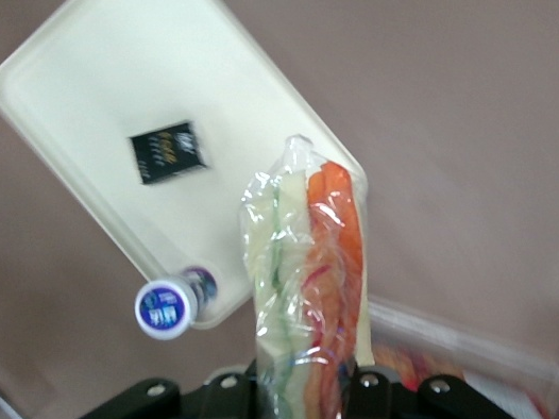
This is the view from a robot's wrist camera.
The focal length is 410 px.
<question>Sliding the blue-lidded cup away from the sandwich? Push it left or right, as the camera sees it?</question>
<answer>left</answer>
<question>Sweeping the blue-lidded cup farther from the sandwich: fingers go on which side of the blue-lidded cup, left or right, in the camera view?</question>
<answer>right</answer>
